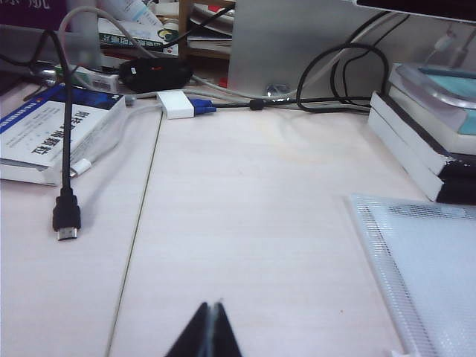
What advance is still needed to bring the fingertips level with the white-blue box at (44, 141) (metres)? ~0.246 m.
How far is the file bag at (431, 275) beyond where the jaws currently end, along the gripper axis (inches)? ~6.0 in.
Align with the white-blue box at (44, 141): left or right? Left.
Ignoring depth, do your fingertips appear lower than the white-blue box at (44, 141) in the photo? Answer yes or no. Yes.
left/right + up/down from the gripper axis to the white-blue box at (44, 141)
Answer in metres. Left by 0.190 m, then down by 0.051 m.
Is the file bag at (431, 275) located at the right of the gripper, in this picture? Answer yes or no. Yes.
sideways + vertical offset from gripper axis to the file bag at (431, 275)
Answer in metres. Right by 0.169 m, then down by 0.135 m.
